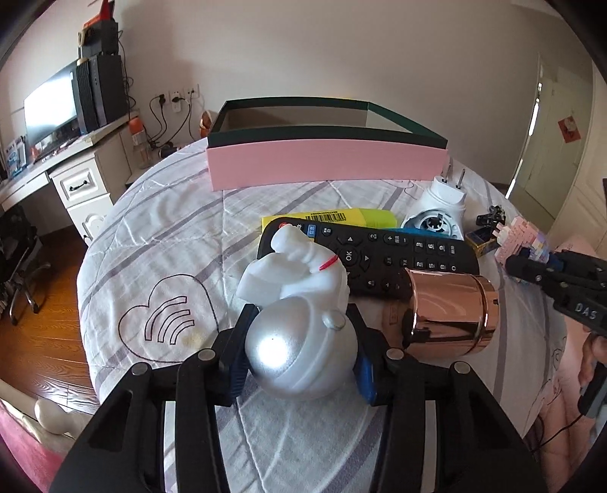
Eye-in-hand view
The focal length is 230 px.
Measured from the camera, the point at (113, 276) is 131 mm away.
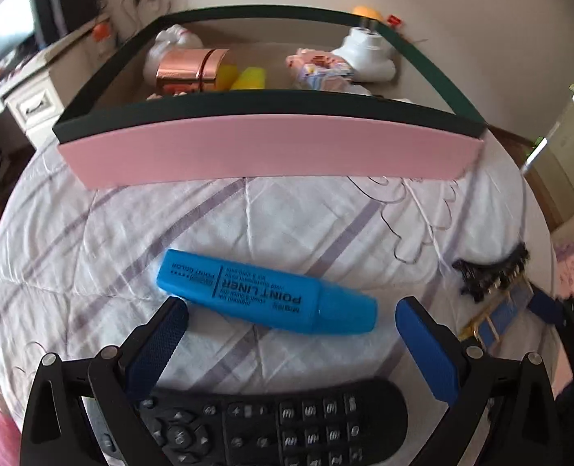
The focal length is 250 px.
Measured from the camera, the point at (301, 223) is 137 mm away.
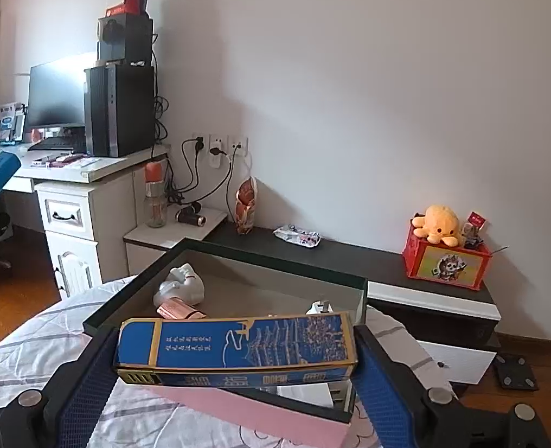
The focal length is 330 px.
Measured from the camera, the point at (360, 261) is 1286 mm away.
